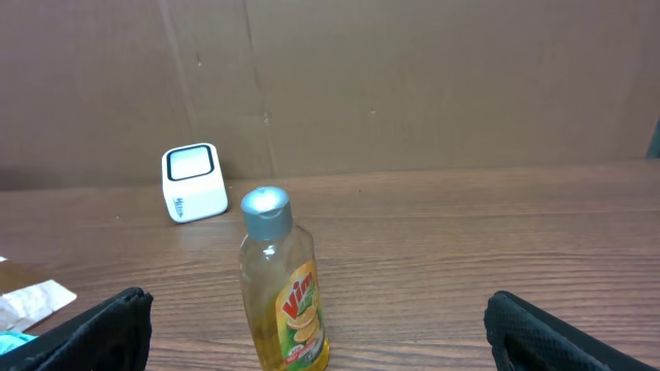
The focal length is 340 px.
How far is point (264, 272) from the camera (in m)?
0.223
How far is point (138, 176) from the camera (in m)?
0.698
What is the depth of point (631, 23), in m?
0.486
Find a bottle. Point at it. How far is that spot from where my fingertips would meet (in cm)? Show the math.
Where the fingertips would meet: pixel (326, 306), depth: about 9.5 cm
Bottle: pixel (278, 267), depth: about 22.3 cm
Ahead = object depth - fingertip depth = 22.3 - 9.5 = 12.8 cm
Right of the fingertips: about -3.2 cm
Down from the fingertips: about 2.1 cm
Straight-line distance = sqrt(ahead^2 + right^2 + down^2) = sqrt(12.8^2 + (-3.2)^2 + 2.1^2) = 13.4 cm
